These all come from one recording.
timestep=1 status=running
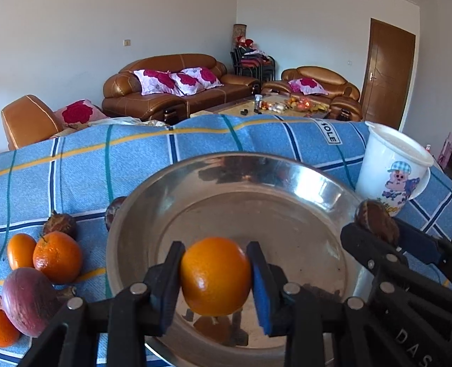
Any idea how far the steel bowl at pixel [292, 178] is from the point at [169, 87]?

Roughly 2.22 m.

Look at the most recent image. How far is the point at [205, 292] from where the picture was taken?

Around 0.09 m.

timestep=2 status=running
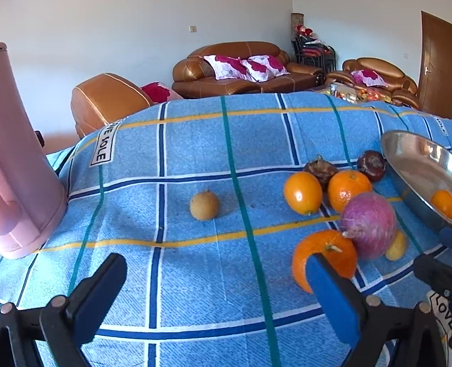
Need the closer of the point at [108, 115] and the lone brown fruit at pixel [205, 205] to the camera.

It looks like the lone brown fruit at pixel [205, 205] is nearer.

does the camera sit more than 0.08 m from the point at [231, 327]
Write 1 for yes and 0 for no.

1

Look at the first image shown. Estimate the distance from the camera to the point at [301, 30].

Roughly 3.05 m.

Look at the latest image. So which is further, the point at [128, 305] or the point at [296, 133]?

It would be the point at [296, 133].

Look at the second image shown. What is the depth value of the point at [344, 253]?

It's 0.12 m away.

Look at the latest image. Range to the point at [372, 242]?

0.12 m, roughly.

